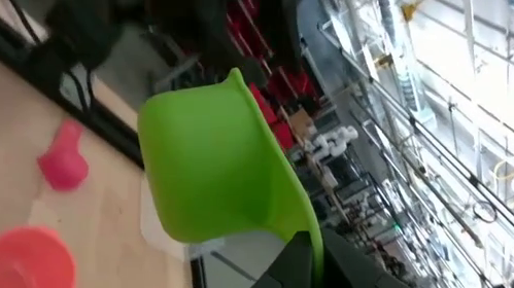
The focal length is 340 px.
Input: Let me know whether the red cup exceeds 10 centimetres in width. Yes or no?
Output: no
Input: depth from camera for the red cup
Output: about 43.8 centimetres
